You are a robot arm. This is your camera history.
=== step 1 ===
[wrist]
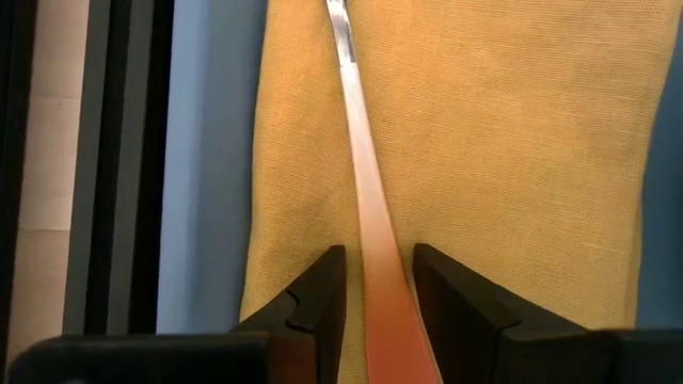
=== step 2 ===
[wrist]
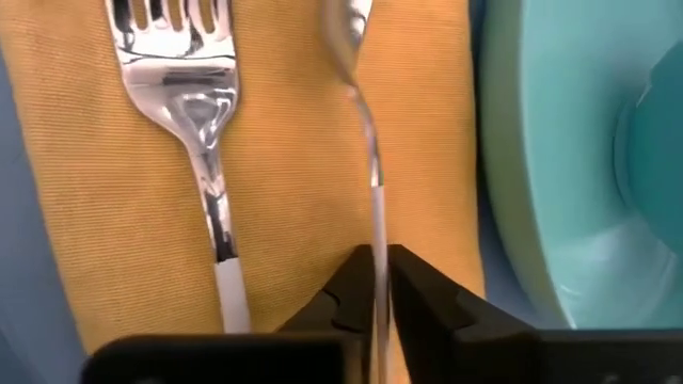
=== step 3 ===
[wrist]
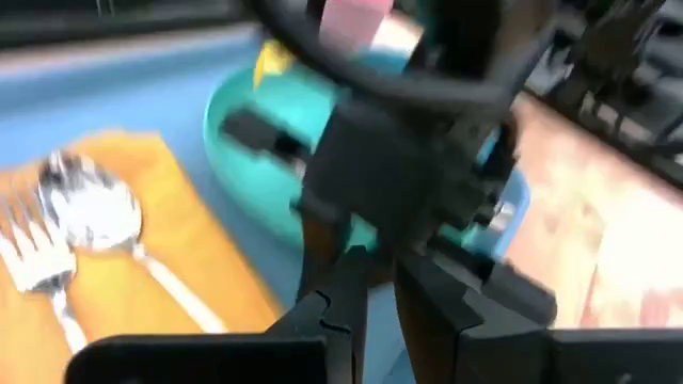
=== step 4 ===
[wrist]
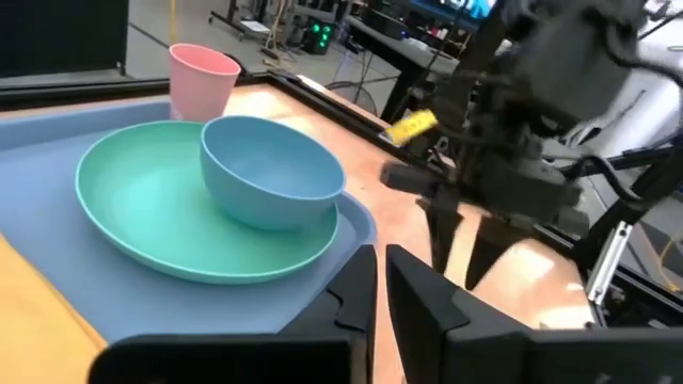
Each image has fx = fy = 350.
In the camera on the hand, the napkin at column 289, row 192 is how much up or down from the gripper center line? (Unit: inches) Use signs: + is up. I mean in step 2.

0.9

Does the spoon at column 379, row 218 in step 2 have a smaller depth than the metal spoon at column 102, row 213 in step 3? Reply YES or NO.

YES

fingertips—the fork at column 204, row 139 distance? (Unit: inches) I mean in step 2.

2.4

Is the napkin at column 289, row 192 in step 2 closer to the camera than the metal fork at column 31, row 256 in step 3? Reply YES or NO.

YES

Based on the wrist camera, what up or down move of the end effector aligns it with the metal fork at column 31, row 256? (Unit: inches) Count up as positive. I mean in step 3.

-1.3

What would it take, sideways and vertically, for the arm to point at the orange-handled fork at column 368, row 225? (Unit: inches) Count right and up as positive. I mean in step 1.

[-0.1, 0.5]

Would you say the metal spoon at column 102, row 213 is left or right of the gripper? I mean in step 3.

left

